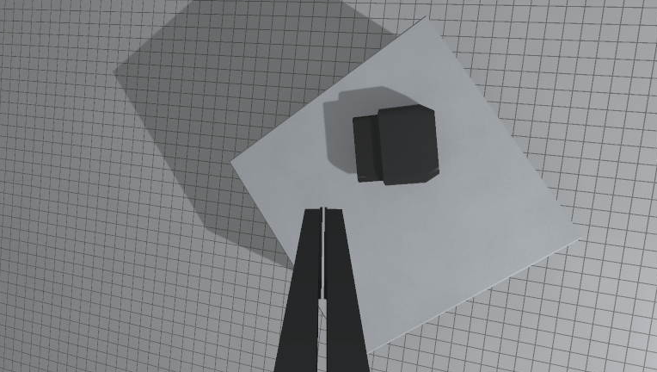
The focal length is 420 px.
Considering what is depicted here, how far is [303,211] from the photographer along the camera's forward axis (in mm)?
205

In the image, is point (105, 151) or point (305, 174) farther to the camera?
point (105, 151)

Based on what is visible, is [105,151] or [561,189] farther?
[105,151]

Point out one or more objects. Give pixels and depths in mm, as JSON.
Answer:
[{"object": "plug", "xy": [396, 145], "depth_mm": 180}, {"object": "box", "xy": [414, 224], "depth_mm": 192}]

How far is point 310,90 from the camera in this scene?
0.916 feet

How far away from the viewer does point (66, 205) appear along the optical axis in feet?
1.10

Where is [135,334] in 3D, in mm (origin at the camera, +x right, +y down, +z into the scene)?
(-151, 115, 324)

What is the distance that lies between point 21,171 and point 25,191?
0.02 m

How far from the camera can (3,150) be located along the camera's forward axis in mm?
347

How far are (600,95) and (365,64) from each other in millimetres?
145

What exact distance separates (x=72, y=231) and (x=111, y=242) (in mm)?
38

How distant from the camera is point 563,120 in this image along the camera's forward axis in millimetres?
243

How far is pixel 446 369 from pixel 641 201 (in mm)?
151

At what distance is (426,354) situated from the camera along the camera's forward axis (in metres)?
0.27

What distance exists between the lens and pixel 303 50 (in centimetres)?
27.9

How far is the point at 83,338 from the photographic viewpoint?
33.7 cm

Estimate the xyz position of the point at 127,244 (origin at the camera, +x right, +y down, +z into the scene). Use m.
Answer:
(-0.156, 0.046, 0.322)
